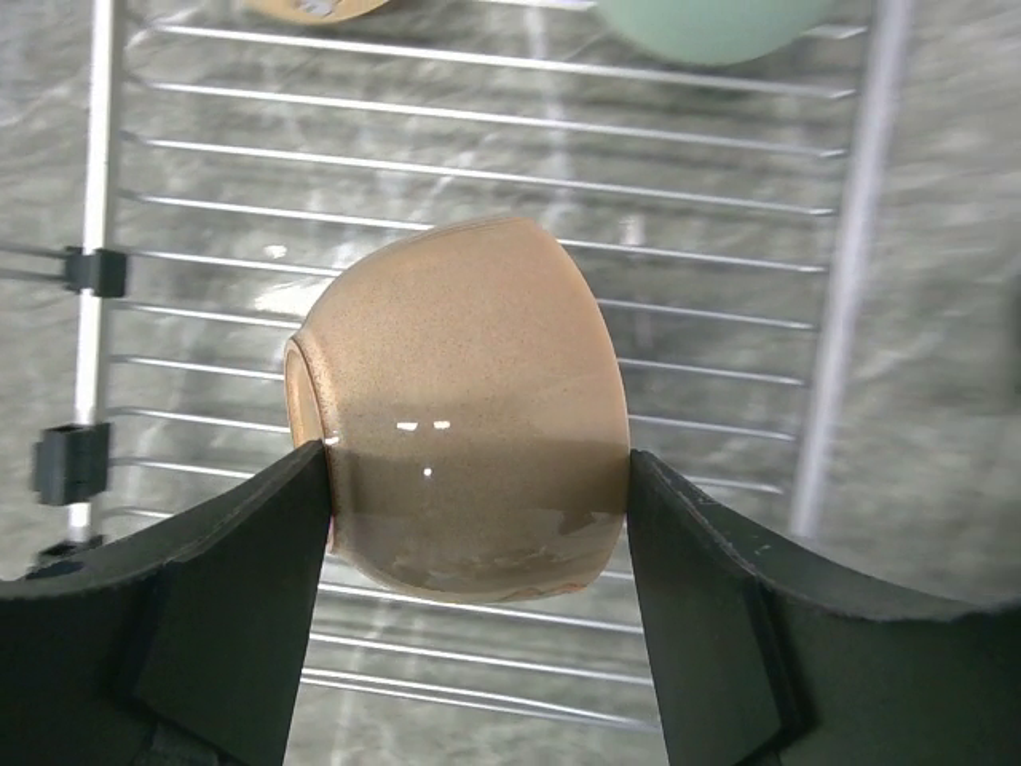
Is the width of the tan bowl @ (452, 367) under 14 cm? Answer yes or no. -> Yes.
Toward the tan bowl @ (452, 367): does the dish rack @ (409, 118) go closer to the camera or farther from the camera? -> closer
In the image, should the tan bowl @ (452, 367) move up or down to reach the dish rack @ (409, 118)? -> up
